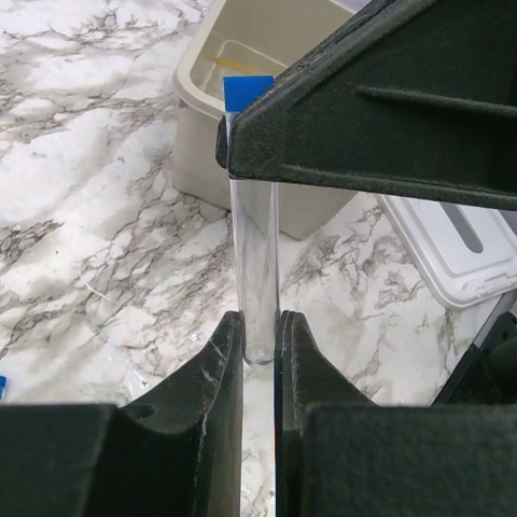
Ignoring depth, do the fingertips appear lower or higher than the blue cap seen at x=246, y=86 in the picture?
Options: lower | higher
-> lower
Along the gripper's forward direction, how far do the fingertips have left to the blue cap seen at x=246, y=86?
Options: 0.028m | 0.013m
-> 0.028m
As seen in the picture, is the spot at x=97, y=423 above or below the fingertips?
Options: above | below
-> below
